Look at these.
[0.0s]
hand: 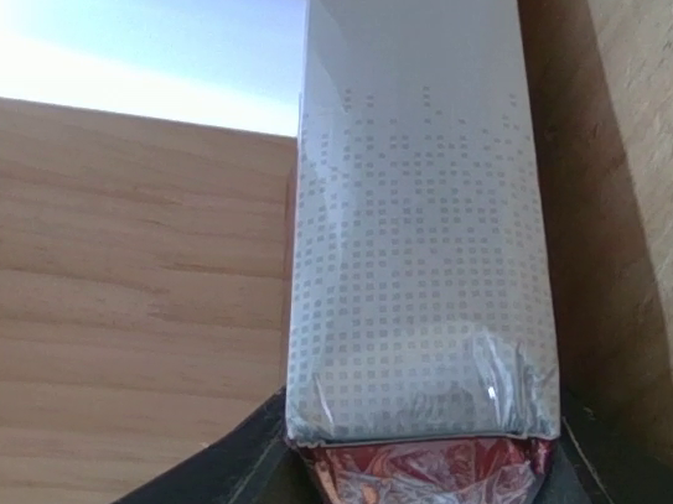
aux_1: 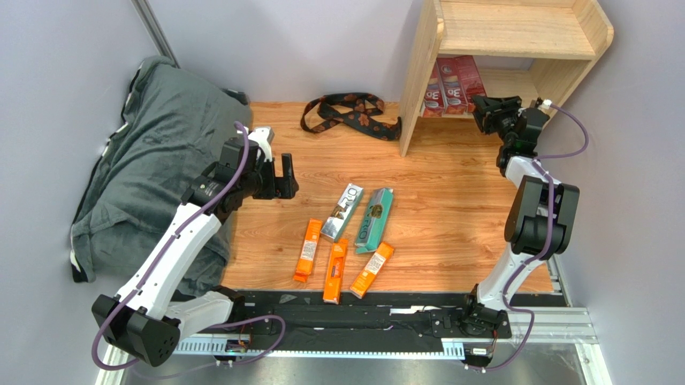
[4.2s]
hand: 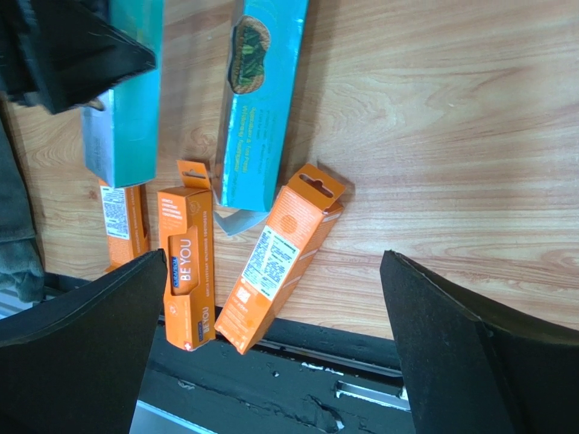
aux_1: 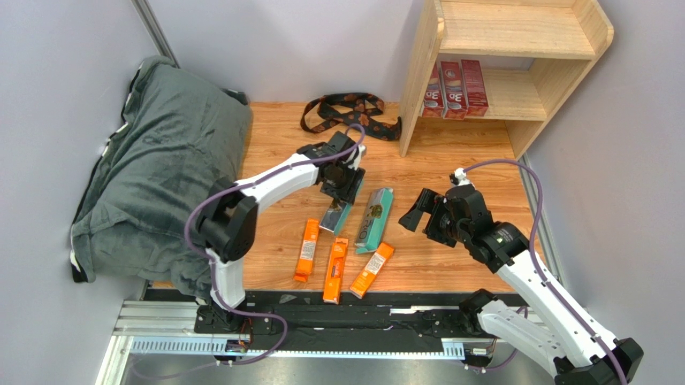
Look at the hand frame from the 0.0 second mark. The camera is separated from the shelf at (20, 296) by 0.300 meters.
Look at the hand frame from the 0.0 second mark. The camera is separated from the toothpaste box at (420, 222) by 0.123 meters.
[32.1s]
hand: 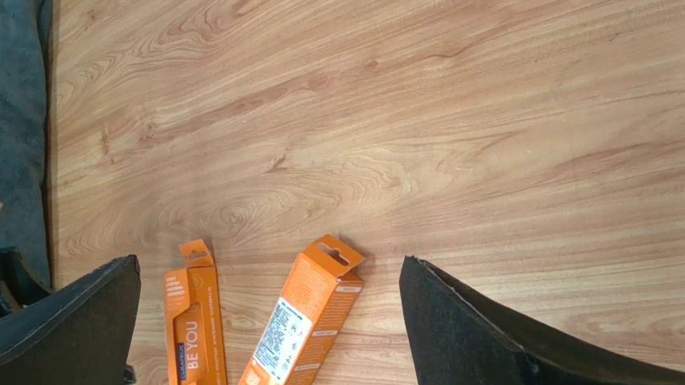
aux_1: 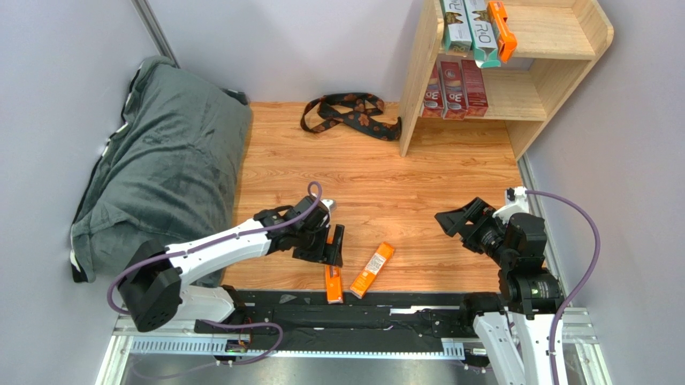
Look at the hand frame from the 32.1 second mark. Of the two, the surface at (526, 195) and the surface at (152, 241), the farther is the surface at (152, 241).
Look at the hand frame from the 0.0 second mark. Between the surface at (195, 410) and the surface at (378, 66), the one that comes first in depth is the surface at (378, 66).
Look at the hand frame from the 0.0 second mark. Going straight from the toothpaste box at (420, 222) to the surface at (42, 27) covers 0.337 meters.
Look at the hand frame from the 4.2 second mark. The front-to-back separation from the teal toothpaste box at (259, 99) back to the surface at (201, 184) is 0.100 meters.
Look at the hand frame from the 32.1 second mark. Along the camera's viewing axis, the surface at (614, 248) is 0.292 meters out.
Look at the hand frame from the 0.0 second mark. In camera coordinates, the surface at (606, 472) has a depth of 0.090 meters.
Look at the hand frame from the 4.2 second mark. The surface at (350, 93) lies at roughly 0.277 meters from the camera.
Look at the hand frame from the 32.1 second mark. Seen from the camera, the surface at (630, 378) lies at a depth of 0.067 meters.
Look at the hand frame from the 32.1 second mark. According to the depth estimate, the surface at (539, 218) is 0.313 meters from the camera.
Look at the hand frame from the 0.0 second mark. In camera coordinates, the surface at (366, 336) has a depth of 0.114 meters.
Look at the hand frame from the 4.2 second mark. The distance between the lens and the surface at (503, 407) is 0.070 meters.
